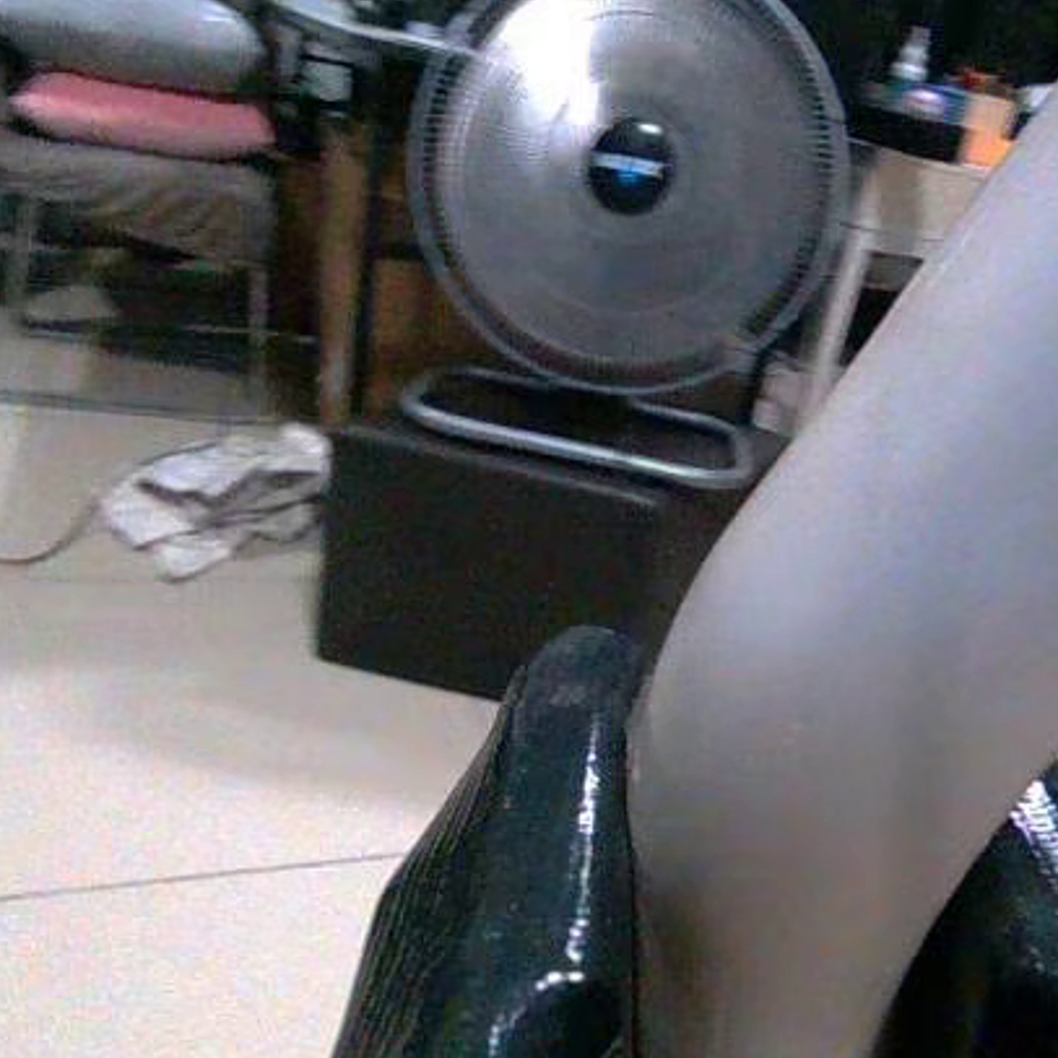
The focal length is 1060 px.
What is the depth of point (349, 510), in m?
1.068
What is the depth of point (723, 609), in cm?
6.3
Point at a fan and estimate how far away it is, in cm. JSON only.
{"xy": [632, 146], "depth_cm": 98.7}
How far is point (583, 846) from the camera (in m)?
0.057
